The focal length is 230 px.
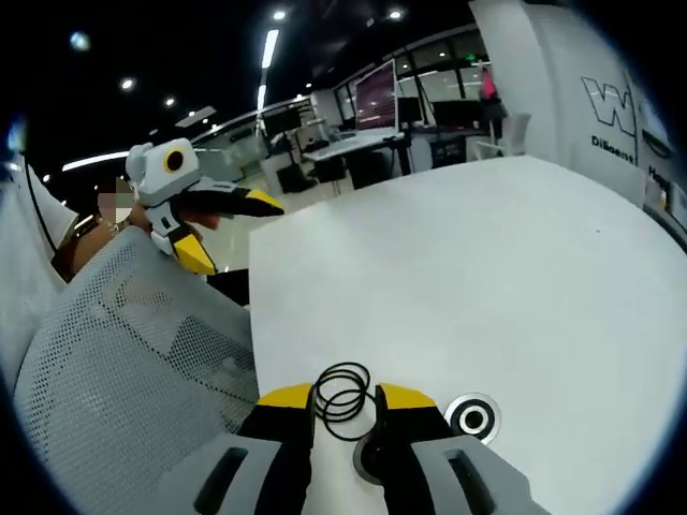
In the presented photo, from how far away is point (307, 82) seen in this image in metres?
3.71

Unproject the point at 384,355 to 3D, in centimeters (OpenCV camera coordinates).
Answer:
(3.3, 7.1, 18.4)

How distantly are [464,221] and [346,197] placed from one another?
0.28 m

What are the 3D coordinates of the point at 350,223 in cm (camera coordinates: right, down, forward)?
(0.7, -8.7, 40.0)

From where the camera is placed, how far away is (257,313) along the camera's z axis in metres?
0.26

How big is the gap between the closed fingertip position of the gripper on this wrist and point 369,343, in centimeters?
7.4

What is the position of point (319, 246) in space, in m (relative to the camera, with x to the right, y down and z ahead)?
(-0.043, -0.042, 0.359)

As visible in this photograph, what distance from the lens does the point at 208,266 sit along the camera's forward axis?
156mm

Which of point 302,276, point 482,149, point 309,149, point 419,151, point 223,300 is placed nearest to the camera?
point 223,300

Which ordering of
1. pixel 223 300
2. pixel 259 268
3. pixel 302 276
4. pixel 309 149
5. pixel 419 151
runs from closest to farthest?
pixel 223 300
pixel 302 276
pixel 259 268
pixel 309 149
pixel 419 151

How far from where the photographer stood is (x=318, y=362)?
0.632 ft

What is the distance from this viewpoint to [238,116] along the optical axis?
3862 mm

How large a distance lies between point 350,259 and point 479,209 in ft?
0.85

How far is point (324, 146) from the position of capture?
761mm

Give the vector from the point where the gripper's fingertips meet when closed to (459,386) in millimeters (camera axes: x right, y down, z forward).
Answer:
(83, 26, 18)

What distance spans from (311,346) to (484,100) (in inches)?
101.02

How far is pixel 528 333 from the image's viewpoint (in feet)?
0.51

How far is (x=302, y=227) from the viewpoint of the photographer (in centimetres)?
43.4

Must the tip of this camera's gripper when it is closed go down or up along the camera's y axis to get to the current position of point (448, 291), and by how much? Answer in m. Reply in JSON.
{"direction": "up", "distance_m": 0.042}

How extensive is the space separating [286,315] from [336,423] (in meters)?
0.14

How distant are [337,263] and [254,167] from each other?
17.303ft

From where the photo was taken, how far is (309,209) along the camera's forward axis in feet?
1.68

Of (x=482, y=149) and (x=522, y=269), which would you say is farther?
(x=482, y=149)

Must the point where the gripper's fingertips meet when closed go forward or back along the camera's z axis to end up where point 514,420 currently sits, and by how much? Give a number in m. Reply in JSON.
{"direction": "back", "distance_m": 0.020}

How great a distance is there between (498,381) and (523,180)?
585 millimetres

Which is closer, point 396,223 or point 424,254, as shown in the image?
point 424,254

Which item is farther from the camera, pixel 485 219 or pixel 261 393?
pixel 485 219
